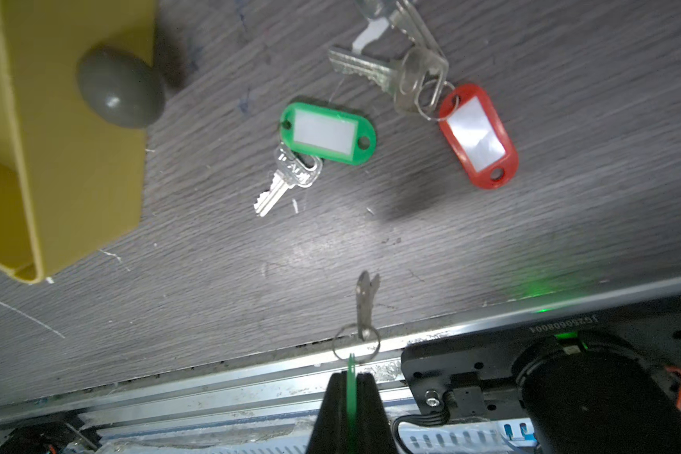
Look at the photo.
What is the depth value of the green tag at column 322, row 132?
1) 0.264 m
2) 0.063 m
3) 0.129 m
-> 3
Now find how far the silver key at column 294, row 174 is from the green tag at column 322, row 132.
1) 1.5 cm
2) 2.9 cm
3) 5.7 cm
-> 2
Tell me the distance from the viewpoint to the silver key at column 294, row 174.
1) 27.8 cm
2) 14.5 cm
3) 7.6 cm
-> 2
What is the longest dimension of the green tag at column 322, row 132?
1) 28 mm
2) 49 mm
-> 2
